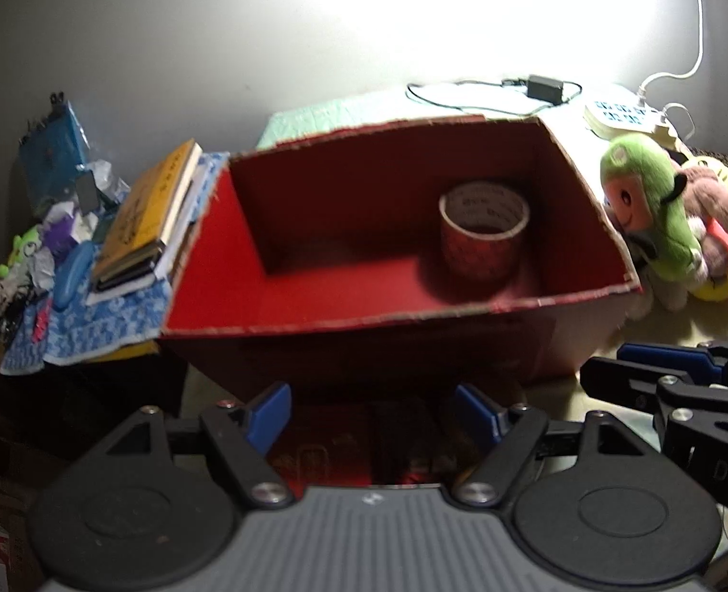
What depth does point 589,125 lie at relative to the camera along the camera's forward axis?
451 mm

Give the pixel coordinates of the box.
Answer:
(403, 314)

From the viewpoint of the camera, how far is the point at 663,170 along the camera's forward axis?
19.7 centimetres

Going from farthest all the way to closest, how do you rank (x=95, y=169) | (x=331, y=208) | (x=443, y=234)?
(x=95, y=169) > (x=331, y=208) > (x=443, y=234)

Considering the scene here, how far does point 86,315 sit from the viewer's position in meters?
0.449

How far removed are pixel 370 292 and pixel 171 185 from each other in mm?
380

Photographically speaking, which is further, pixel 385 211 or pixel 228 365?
pixel 385 211

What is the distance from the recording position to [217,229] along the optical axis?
0.927 ft

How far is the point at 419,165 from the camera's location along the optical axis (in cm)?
31.6

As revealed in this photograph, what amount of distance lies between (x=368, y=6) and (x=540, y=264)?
1.710 feet

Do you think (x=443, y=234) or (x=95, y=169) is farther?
(x=95, y=169)

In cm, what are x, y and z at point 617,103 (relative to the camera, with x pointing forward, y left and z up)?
(43.3, -43.8, 34.1)

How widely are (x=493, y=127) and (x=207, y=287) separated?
27.8cm

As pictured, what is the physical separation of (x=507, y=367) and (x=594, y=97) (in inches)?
24.54

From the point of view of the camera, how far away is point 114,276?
45.4 cm

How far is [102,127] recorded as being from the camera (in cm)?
58.1

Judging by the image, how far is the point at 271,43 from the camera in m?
0.514

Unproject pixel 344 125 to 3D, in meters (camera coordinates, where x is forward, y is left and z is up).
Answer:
(0.552, 0.034, 0.288)
